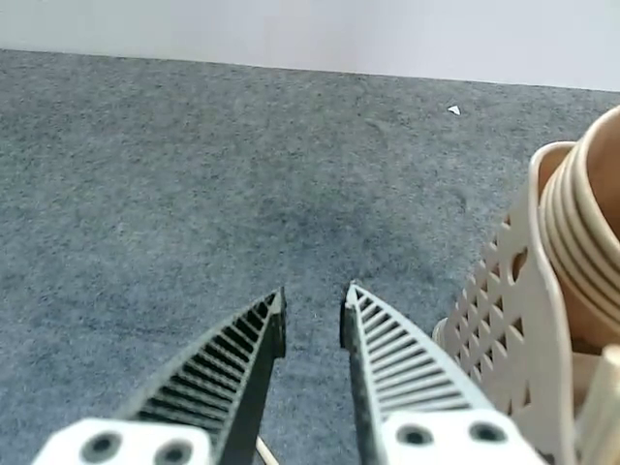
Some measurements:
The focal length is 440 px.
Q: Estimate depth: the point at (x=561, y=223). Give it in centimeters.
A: 12.5
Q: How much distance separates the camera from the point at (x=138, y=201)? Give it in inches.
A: 13.6
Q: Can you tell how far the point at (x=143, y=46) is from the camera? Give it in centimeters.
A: 44.6
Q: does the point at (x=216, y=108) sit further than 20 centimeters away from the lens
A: yes
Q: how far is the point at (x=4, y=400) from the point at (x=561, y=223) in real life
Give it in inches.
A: 12.0
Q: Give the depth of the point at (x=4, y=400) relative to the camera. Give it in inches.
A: 10.2
